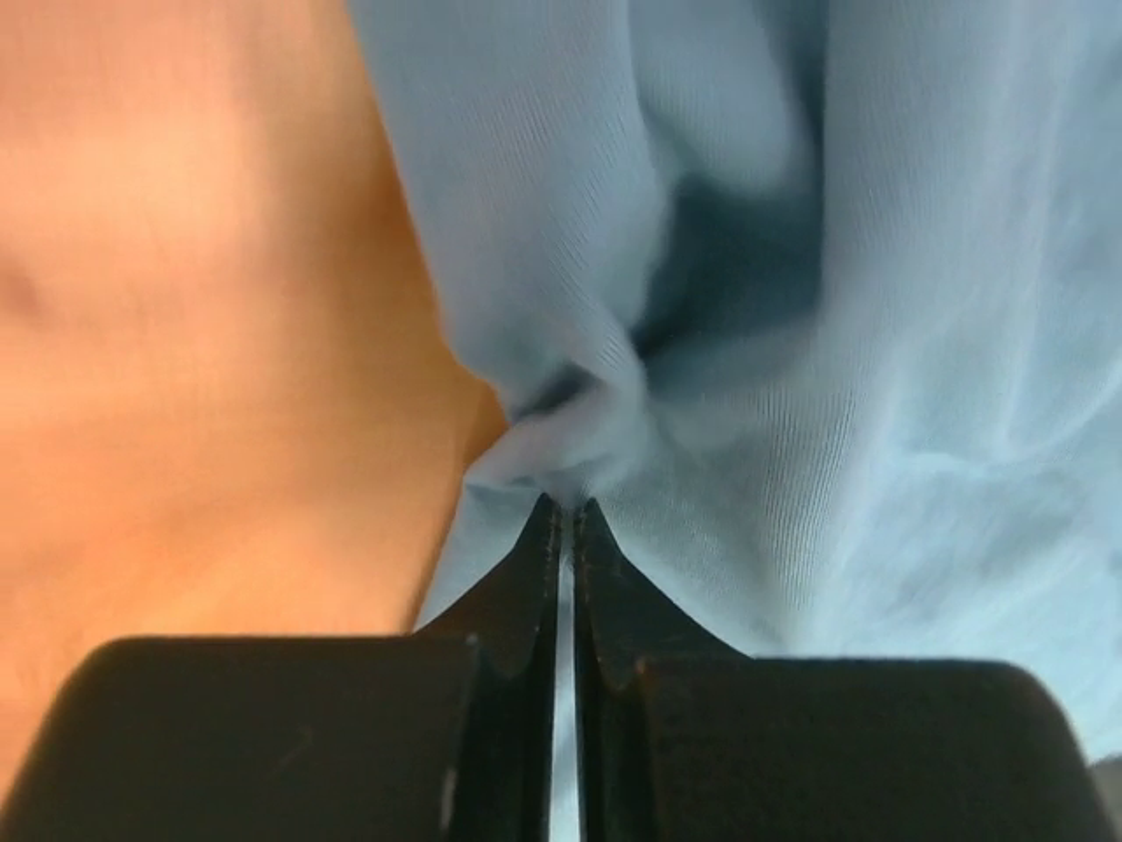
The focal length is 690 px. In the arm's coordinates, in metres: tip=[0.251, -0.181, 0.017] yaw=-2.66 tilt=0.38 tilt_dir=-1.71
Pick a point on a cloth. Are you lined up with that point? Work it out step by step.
Cloth: at (824, 353)
Spot straight below the gripper: (559, 495)
Gap right in the image ~ 0.050 m
Gap up in the image ~ 0.038 m
Image right, in the arm's axes = (cos(yaw), sin(yaw)) = (cos(-2.66), sin(-2.66)) = (-0.886, -0.463)
Image up, in the arm's axes = (-sin(yaw), cos(yaw)) = (0.463, -0.886)
Move = gap right * image right + gap up * image up = 0.050 * (-0.886, -0.463) + 0.038 * (0.463, -0.886) = (-0.027, -0.057) m
New position = tip + move = (0.251, -0.181) + (-0.027, -0.057) = (0.224, -0.238) m
Length of the move = sqrt((-0.027)**2 + (-0.057)**2) = 0.063 m
Lined up (within 0.02 m)? 0.063 >= 0.02, so no
